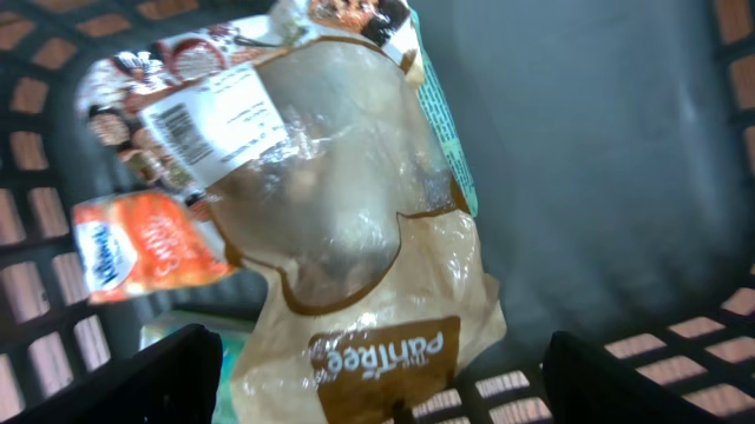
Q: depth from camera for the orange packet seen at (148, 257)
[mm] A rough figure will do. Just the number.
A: 190
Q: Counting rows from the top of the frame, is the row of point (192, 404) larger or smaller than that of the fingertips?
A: larger
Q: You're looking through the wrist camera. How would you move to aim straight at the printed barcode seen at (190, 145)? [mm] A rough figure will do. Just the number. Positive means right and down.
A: [-76, -29]
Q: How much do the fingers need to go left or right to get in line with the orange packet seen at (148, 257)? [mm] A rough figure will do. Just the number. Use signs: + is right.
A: -115
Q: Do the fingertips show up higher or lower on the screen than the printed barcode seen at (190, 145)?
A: lower
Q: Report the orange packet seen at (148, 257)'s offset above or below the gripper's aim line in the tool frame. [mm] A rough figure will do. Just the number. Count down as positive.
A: 32
